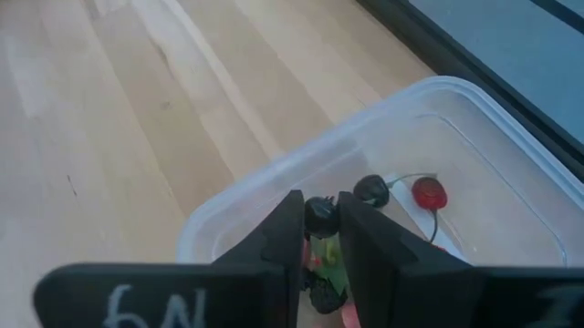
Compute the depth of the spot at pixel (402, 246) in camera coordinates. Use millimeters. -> The distance from the camera to the spot at pixel (402, 246) is 67 mm.
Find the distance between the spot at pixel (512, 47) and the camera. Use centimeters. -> The spot at pixel (512, 47) is at a depth of 23.8 cm.
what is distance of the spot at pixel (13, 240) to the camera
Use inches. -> The distance between the lens and the spot at pixel (13, 240) is 9.2 in.
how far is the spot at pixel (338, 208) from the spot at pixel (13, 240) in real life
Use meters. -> Straight-line distance, the spot at pixel (13, 240) to the spot at pixel (338, 208): 0.276 m.
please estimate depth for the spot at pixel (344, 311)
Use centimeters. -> The spot at pixel (344, 311) sits 17.6 cm from the camera.
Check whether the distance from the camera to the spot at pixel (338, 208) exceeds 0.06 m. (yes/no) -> Yes
